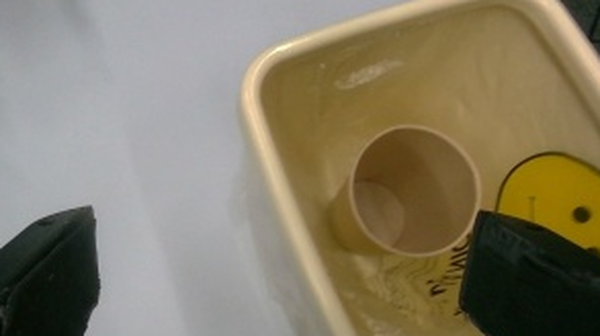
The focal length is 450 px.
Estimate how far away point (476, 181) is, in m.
0.240
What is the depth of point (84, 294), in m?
0.085
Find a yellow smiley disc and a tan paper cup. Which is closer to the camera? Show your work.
Yellow smiley disc: at (560, 195), depth ≈ 22.4 cm
Tan paper cup: at (406, 205), depth ≈ 31.6 cm
Depths: 22.4 < 31.6
Closer to the camera: yellow smiley disc
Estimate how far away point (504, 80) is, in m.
0.237
